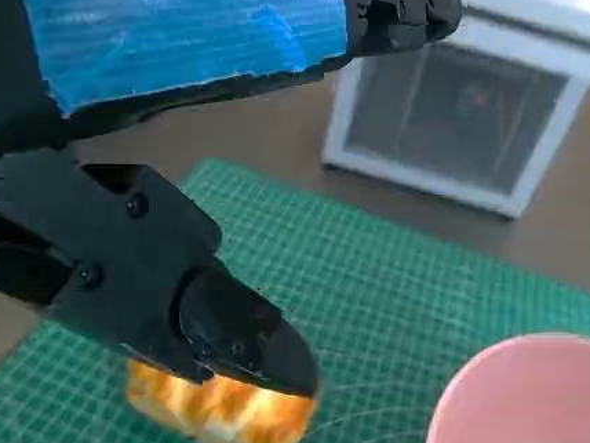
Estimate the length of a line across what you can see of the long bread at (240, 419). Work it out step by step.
Physical span ≈ 10.2 cm
Edges: (127, 391), (304, 435)
Span in the image = √((304 − 127)² + (435 − 391)²) = 182 px
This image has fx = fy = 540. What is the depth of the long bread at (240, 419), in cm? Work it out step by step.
Distance = focal length × physical span / span in the image = 540 × 10.2 / 182 = 30.3 cm
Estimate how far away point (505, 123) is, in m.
1.355
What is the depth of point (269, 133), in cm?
177.1
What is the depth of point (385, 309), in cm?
41.4
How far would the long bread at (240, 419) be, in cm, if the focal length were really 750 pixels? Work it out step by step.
Distance = focal length × physical span / span in the image = 750 × 10.2 / 182 = 42.0 cm
